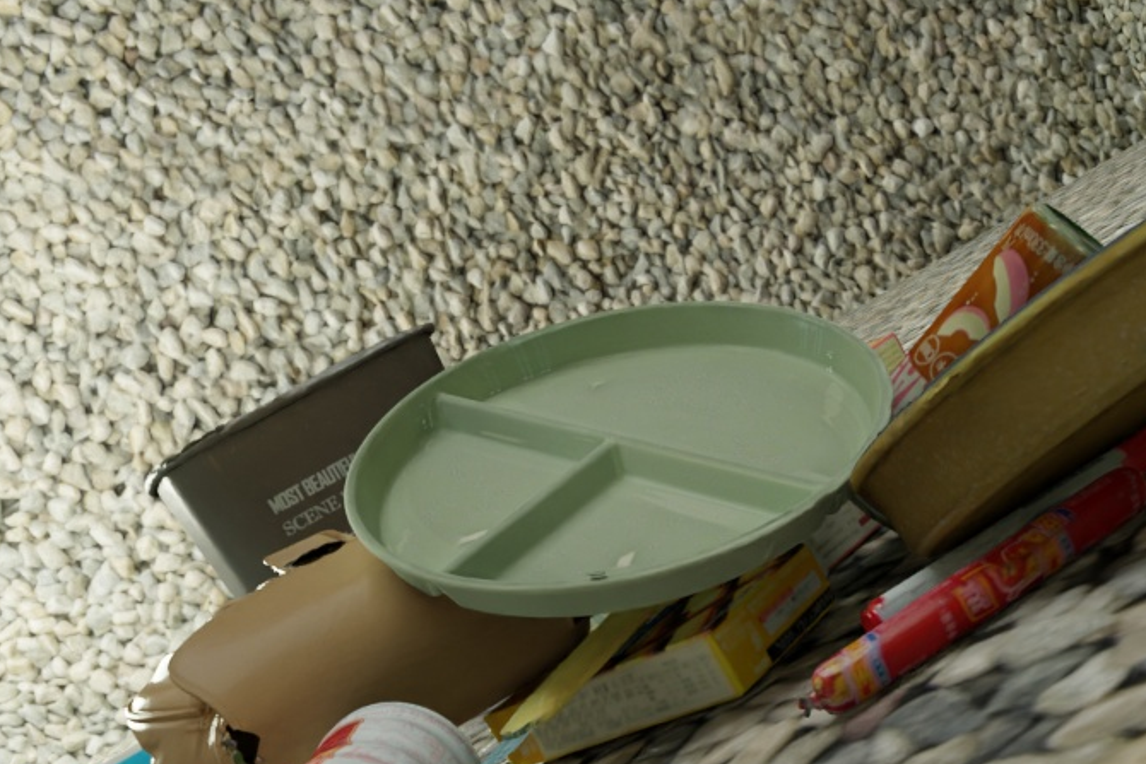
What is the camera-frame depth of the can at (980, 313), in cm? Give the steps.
Edges: (893, 407), (1099, 240)
Physical size across the line of sight ≈ 11.5 cm
Size in the image = √((1099 − 893)² + (407 − 240)²) = 265 px
Focal length ≈ 1570 px
Distance from the camera = focal length × physical size ÷ size in the image = 1570 × 11.5 ÷ 265 = 68.1 cm
